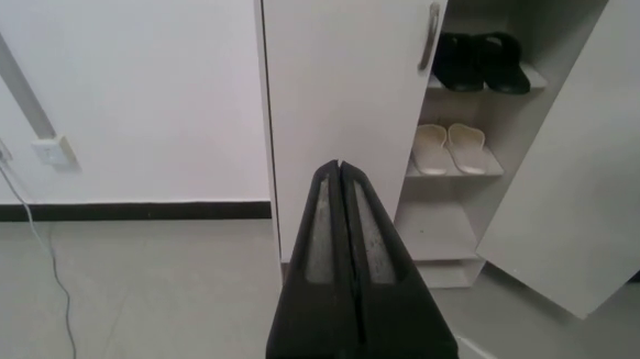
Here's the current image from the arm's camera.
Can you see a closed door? yes
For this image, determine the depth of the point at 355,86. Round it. roughly 57 cm
